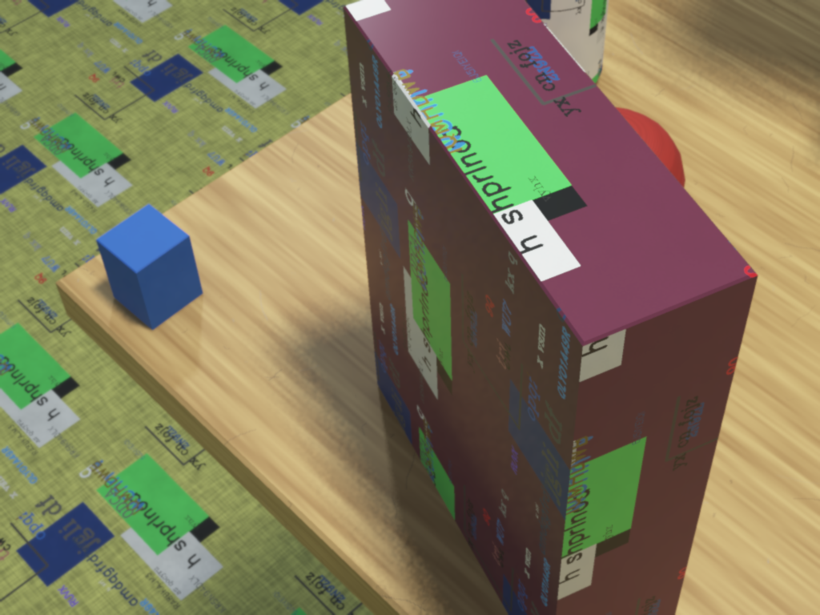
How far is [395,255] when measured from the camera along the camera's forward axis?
532 millimetres

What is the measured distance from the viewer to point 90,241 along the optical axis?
1900 mm

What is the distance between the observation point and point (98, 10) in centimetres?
222.5

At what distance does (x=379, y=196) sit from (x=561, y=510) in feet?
0.471

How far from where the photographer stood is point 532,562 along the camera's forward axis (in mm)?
507

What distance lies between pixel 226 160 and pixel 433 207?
1565 mm

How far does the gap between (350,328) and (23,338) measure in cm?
122.1

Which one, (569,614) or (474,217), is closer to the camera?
(474,217)

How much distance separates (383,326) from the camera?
23.31 inches

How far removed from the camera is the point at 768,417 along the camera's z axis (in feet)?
2.062

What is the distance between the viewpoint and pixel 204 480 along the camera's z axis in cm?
164.6

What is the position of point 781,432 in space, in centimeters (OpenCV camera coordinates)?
(16.8, 5.6, 62.3)

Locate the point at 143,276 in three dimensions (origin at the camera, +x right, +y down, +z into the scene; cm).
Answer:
(-12.5, -1.4, 64.6)

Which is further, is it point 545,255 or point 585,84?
point 585,84

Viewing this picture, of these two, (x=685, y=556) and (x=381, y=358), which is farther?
(x=381, y=358)

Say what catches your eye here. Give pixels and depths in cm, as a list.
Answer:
- block (150, 266): 64.6 cm

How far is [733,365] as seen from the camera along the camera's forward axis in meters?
0.425

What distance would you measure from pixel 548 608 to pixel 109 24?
1.862 m
